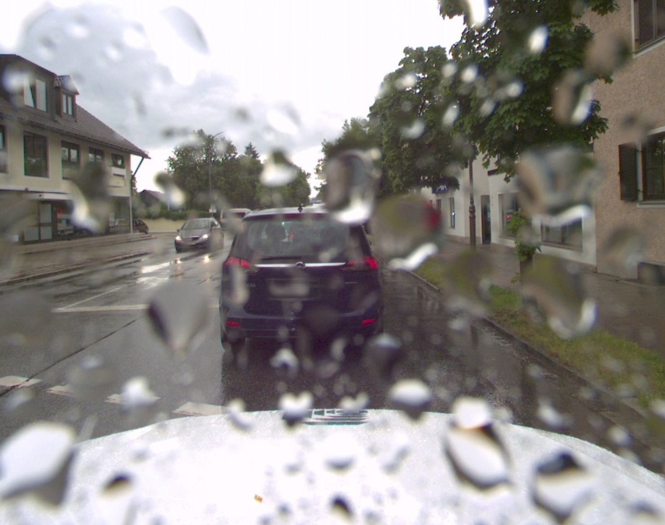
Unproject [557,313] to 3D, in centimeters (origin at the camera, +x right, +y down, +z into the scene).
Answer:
(304, 65, 730)

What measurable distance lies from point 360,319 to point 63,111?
104 feet

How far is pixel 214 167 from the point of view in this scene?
2337 inches

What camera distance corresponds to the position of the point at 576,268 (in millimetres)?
12994

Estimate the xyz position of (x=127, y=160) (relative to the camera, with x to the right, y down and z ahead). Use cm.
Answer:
(-1499, -738, 3713)

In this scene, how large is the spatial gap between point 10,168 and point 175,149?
1307 inches

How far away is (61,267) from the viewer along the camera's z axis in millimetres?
16951

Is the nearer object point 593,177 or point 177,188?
point 593,177

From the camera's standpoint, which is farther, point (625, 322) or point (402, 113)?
point (402, 113)

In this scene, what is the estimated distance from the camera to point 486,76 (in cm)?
674

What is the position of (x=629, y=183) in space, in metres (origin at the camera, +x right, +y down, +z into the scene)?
(5.83, -1.56, 10.39)

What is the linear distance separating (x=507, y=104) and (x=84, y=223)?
3038 centimetres

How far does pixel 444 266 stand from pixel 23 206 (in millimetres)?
20856

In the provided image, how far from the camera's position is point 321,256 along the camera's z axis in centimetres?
530

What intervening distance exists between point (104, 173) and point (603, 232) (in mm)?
28284

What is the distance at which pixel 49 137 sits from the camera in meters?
26.8

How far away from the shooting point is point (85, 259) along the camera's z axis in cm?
2063

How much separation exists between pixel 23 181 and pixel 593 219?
24.5 m

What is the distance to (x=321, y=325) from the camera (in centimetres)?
526

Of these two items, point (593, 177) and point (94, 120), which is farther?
point (94, 120)

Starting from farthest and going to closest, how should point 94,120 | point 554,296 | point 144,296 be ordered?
point 94,120 → point 144,296 → point 554,296

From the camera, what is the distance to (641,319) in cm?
710

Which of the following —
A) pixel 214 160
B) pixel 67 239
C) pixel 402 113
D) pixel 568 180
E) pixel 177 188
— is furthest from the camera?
pixel 214 160
